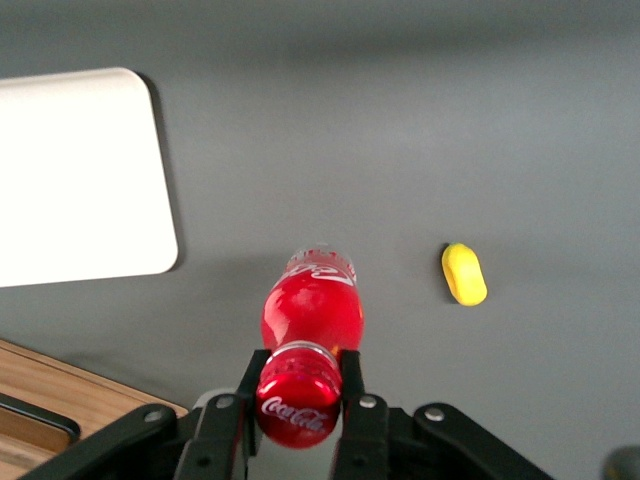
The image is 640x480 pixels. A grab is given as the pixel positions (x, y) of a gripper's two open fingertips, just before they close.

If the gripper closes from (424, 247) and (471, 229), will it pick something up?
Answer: No

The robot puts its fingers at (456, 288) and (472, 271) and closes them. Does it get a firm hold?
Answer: No

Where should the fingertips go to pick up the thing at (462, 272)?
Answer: [[438, 279], [481, 265]]

